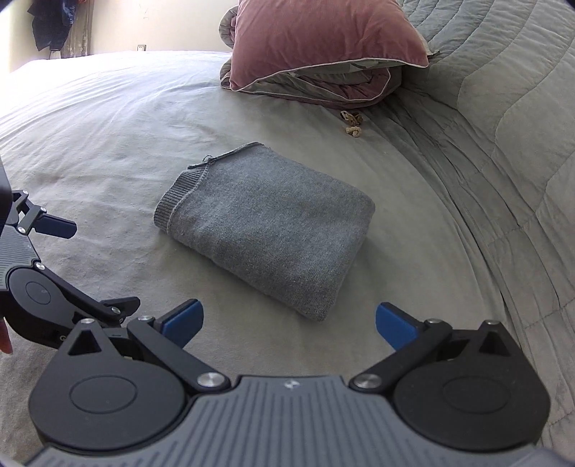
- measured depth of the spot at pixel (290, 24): 0.370 m
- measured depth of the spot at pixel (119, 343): 0.070 m
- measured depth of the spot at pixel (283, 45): 0.398 m
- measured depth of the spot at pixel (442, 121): 0.451 m
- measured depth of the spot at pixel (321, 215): 0.247 m
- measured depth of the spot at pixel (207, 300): 0.213 m
